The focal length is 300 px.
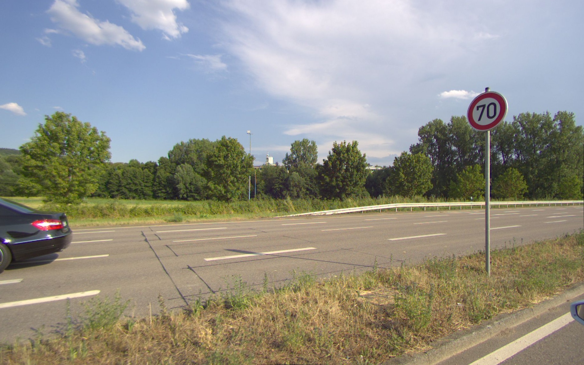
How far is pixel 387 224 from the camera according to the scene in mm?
14029

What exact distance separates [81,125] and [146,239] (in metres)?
23.4

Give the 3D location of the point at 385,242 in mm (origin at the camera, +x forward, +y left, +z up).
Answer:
(8529, -2613, -1583)

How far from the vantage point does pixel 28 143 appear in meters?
24.4

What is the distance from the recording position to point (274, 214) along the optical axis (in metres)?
19.8

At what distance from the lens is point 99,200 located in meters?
19.3

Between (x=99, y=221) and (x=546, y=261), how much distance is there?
16.6m

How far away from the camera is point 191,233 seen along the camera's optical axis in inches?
440

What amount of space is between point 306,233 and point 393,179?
141 ft

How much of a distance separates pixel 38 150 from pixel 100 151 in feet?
15.2

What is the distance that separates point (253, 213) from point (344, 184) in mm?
21381

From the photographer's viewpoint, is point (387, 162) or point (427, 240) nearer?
point (427, 240)

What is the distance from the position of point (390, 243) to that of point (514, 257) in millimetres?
2905

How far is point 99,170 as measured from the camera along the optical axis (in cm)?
2792

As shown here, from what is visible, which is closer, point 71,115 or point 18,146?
point 18,146

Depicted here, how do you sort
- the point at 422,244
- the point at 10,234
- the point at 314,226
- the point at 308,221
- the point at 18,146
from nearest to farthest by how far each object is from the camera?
the point at 10,234 → the point at 422,244 → the point at 314,226 → the point at 308,221 → the point at 18,146

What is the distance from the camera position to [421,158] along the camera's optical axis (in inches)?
1951

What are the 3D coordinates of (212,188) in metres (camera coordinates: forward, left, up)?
(31.96, 8.73, -0.39)

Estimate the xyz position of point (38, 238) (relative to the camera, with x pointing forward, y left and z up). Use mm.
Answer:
(5707, 4883, -978)

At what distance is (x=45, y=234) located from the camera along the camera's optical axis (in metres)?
5.85

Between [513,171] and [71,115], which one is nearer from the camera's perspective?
[71,115]

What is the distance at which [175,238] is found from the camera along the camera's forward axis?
966cm

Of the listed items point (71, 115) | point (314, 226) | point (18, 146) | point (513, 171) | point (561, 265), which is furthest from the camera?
point (513, 171)
